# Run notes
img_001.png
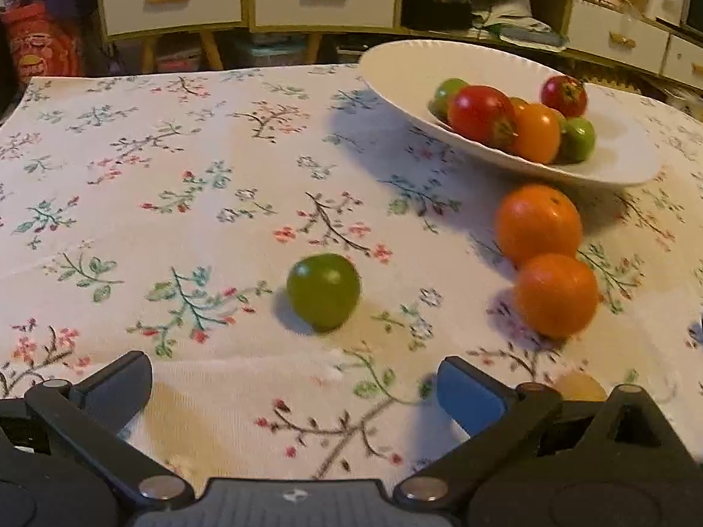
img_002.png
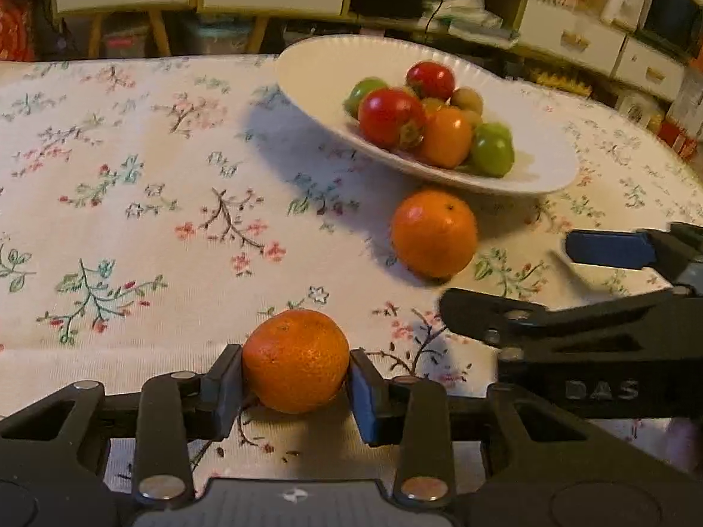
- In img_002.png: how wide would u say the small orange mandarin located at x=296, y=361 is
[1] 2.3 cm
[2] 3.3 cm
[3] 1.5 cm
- 2
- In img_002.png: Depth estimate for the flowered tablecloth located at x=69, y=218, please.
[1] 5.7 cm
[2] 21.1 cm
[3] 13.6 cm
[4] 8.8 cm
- 2
